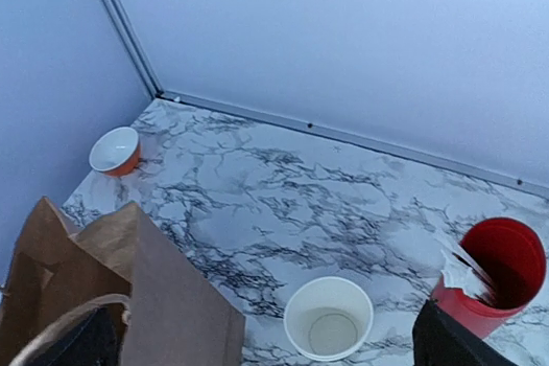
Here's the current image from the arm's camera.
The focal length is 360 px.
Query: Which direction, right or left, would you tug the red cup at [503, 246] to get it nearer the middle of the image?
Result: left
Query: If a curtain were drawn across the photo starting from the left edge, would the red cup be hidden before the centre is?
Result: no
